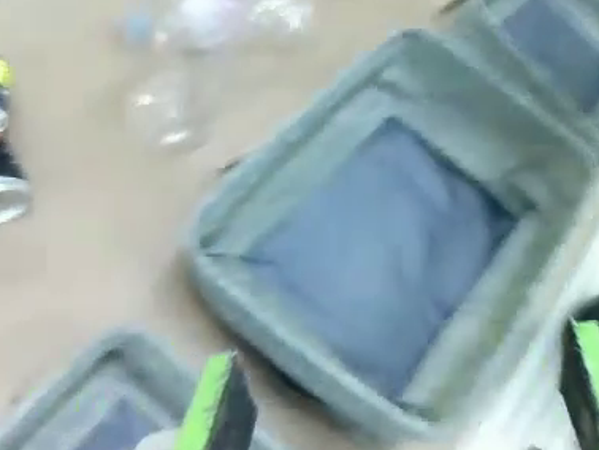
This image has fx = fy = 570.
**please estimate depth for the spot at pixel column 34, row 295
A: 8.6 centimetres B: 4.0 centimetres C: 18.5 centimetres D: 39.7 centimetres**
D

**How far off is the spot at pixel column 195, row 358 from whoever took this picture?
A: 22.8 centimetres B: 41.4 centimetres**
B

**How far away from the viewer does the spot at pixel column 425, row 119 sit?
A: 52.8 centimetres B: 79.0 centimetres**
A

**Work out how far the spot at pixel column 487, row 365 is from the camera's viewpoint.
A: 25.3 centimetres B: 36.1 centimetres**
B

**Please report the distance between the lens and the spot at pixel column 484, row 279.
A: 162.5 centimetres B: 298.3 centimetres C: 88.5 centimetres D: 48.2 centimetres**
D

**Find the distance between the spot at pixel column 34, row 295 and the spot at pixel column 484, row 279.
A: 78.7 centimetres B: 167.7 centimetres C: 36.9 centimetres**
C

**Not the pixel distance, the real one: how far is the spot at pixel column 138, row 306 from the spot at pixel column 487, row 365?
A: 25.3 centimetres B: 6.4 centimetres C: 3.2 centimetres D: 12.7 centimetres**
A

